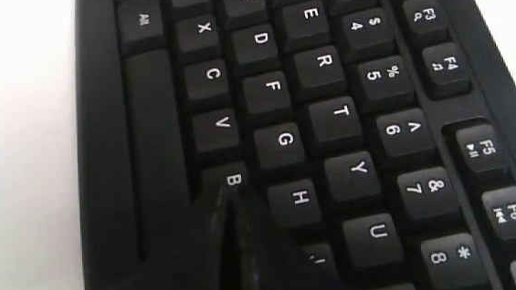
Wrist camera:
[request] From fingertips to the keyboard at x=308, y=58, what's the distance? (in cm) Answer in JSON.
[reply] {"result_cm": 6.7}
